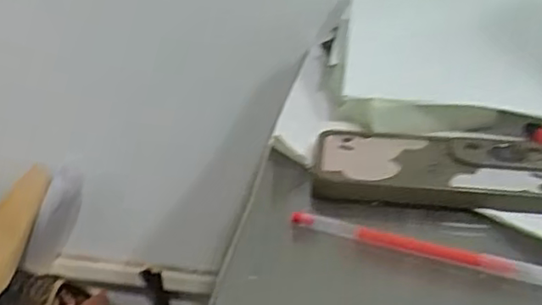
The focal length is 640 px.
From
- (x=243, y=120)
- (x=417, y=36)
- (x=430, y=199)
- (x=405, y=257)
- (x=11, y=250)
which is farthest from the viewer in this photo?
(x=11, y=250)

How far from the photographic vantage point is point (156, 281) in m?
0.854

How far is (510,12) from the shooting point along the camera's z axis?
1.871 ft

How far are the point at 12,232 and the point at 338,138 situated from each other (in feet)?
1.579

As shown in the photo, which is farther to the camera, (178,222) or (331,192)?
(178,222)

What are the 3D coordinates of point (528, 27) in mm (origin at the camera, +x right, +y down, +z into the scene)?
(234, -113, 584)

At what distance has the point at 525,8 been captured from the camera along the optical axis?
0.567 m

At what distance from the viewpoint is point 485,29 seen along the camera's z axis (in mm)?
587

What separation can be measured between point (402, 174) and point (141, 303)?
0.576m

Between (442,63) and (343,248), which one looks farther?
(442,63)

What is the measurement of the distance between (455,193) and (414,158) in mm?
45

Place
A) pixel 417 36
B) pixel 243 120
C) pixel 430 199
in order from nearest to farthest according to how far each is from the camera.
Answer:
1. pixel 430 199
2. pixel 417 36
3. pixel 243 120

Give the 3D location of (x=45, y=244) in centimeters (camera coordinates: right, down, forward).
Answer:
(-27.7, 11.3, 78.6)

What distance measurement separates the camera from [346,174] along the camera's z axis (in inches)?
16.36

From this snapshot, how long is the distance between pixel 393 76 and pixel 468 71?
0.235 feet

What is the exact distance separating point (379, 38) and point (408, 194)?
229 mm

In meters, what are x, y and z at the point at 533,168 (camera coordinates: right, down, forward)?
(0.173, 0.010, 0.425)

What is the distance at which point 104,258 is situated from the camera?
86.0 centimetres

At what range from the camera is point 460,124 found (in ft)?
1.615

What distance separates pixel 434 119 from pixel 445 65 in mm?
149

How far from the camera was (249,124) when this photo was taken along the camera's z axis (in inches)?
27.36

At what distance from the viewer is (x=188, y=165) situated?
75.6 cm
